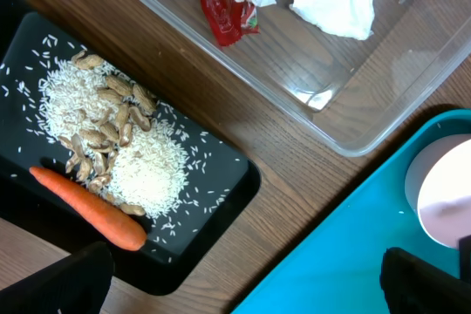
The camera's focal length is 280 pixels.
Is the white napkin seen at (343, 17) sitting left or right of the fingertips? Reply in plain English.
Relative to my fingers, the white napkin seen at (343, 17) is on my right.
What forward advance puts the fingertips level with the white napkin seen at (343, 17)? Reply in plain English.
Along the gripper's pointing direction, the white napkin seen at (343, 17) lies ahead of the fingertips by 20.6 cm.
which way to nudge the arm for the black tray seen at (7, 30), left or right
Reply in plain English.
With the gripper as reference, the black tray seen at (7, 30) sits to the left.
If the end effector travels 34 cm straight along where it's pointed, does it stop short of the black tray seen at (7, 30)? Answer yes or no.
no
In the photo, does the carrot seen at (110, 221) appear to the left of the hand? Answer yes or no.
yes
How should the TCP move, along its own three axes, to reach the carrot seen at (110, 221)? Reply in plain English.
The hand-frame displacement from the fingertips to the carrot seen at (110, 221) is 14.2 cm to the left, 11.6 cm down and 16.3 cm forward.
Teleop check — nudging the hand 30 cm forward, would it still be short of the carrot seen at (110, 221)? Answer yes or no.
no
